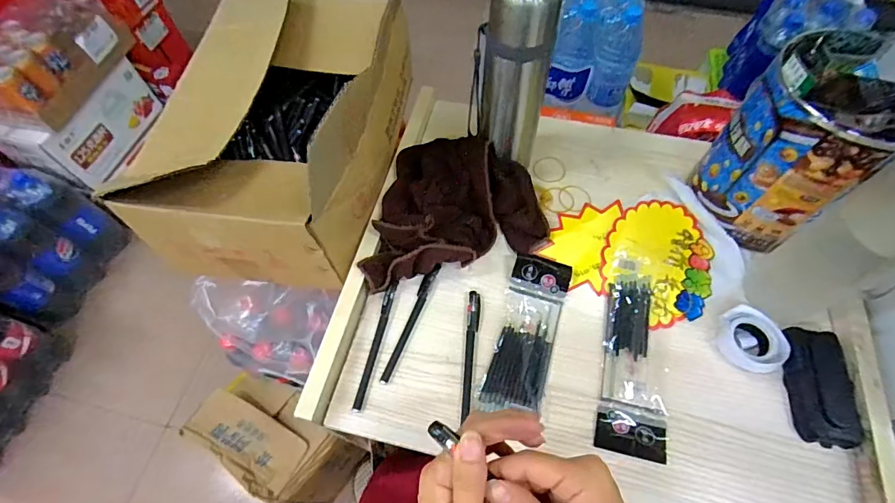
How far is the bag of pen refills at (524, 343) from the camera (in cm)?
46.5
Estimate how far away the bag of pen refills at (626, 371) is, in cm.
45.4
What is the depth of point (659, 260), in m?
0.495
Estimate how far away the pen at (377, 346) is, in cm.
46.0
